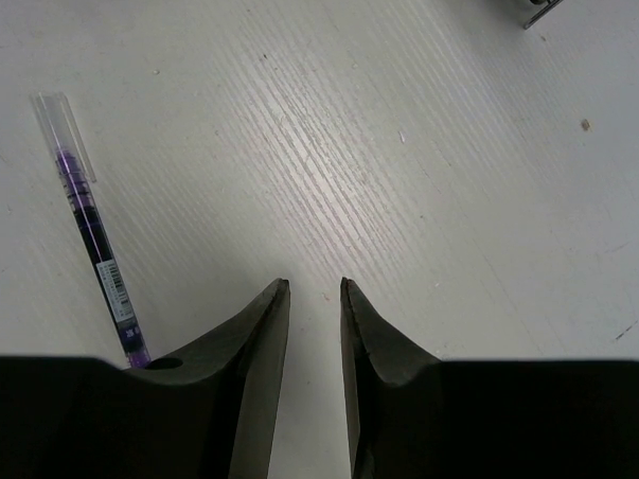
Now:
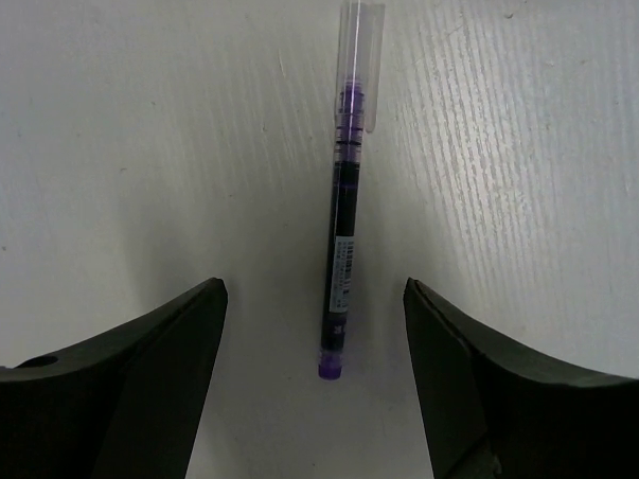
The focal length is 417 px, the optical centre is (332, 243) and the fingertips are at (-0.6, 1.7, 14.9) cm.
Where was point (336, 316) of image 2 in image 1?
[123, 323]
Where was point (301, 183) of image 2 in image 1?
[58, 238]
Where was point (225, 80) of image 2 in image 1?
out of view
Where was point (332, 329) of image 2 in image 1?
[125, 334]
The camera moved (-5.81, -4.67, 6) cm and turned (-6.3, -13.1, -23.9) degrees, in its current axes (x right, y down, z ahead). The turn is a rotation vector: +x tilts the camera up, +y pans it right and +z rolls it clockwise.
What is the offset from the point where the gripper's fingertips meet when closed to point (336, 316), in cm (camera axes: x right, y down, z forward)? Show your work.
Match in image 1: (123, 323)
Lens distortion: small
Without the rotation = (123, 323) rotated by (6.3, 13.1, 23.9) degrees = (226, 208)
Disparity in x = 226 − 336 = -110 px
Pixels from centre = 226 − 332 = -106 px
Depth = (focal length × move right − pixels from centre × move ahead) ÷ disparity = (417 × (-5.81) − (-106) × 6) ÷ (-110) = (-2422.77 − (-636)) ÷ (-110) = -1786.77 ÷ (-110) = 16.2 cm
Right of the camera = (x − centre x) × depth ÷ focal length = (336 − 332) × 16.2 ÷ 417 = 0.2 cm
Down from the camera = (y − centre y) × depth ÷ focal length = (316 − 243) × 16.2 ÷ 417 = 2.8 cm
Offset = (right, down, depth) − fingertips = (0.2, 2.8, 16.2) − (-0.6, 1.7, 14.9) = (0.8, 1.1, 1.3) cm
Is that point where the fingertips would close? maybe
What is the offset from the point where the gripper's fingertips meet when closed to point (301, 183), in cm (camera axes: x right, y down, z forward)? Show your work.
Match in image 1: (58, 238)
Lens distortion: small
Without the rotation = (58, 238) rotated by (6.3, 13.1, 23.9) degrees = (204, 113)
Disparity in x = 204 − 301 = -97 px
Pixels from centre = 204 − 332 = -128 px
Depth = (focal length × move right − pixels from centre × move ahead) ÷ disparity = (417 × (-5.81) − (-128) × 6) ÷ (-97) = (-2422.77 − (-768)) ÷ (-97) = -1654.77 ÷ (-97) = 17.1 cm
Right of the camera = (x − centre x) × depth ÷ focal length = (301 − 332) × 17.1 ÷ 417 = -1.3 cm
Down from the camera = (y − centre y) × depth ÷ focal length = (183 − 243) × 17.1 ÷ 417 = -2.5 cm
Offset = (right, down, depth) − fingertips = (-1.3, -2.5, 17.1) − (-0.6, 1.7, 14.9) = (-0.7, -4.2, 2.2) cm
Is that point where the fingertips would close? no
